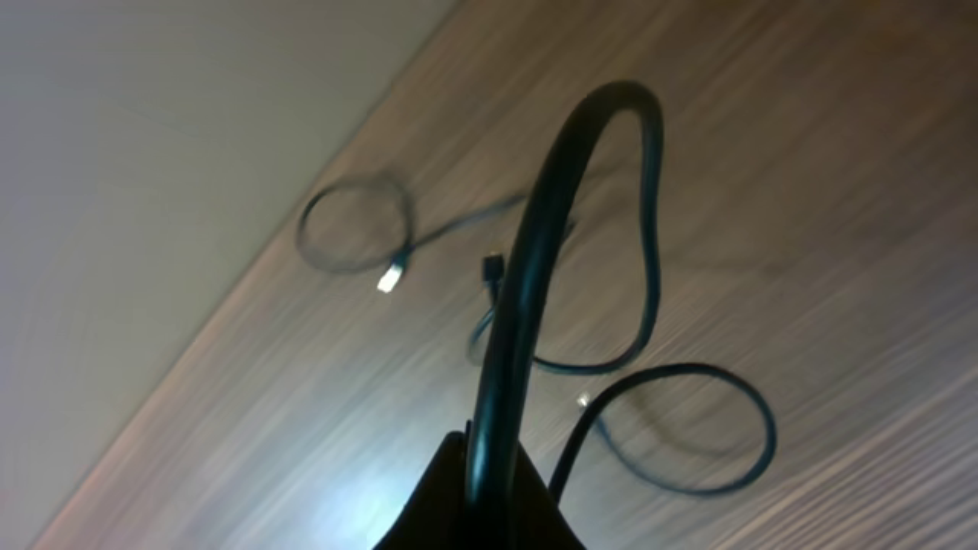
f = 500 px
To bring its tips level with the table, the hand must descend 0.310 meters.
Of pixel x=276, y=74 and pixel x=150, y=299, pixel x=150, y=299 is lower.
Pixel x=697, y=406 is 0.000 meters above the table.
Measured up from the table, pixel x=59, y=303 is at 0.156 meters.
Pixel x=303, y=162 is 0.025 meters above the table.
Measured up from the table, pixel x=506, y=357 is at 0.329 meters.
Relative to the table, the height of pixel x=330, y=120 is 0.031 meters.
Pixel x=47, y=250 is 0.189 meters above the table.
